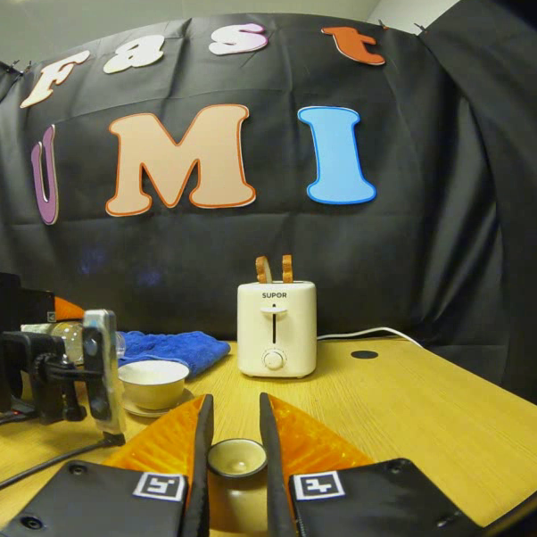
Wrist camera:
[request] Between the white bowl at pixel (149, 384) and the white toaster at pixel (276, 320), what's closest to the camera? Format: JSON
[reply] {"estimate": "white bowl"}
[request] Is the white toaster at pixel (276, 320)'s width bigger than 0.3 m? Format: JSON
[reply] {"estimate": false}
